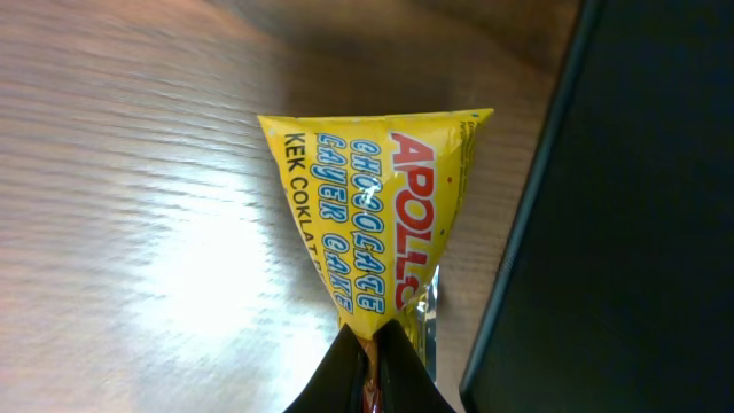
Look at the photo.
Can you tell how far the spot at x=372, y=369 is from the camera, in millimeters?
76mm
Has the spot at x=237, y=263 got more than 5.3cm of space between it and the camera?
yes
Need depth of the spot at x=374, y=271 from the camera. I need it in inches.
2.9in
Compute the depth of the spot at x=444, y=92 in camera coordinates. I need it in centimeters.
10.5cm
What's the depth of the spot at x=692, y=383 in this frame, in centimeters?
6.7cm
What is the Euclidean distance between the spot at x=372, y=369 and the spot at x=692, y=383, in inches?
2.3in
